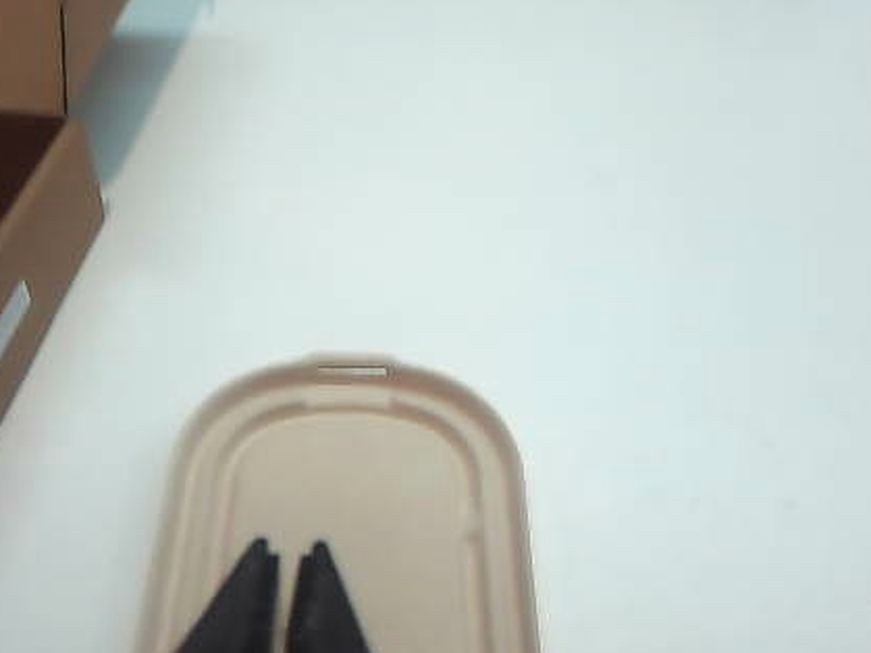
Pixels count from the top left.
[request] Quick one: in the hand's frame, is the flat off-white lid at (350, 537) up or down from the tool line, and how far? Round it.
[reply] Go 18cm down.
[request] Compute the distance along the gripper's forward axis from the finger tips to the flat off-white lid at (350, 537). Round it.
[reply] It's 16cm.
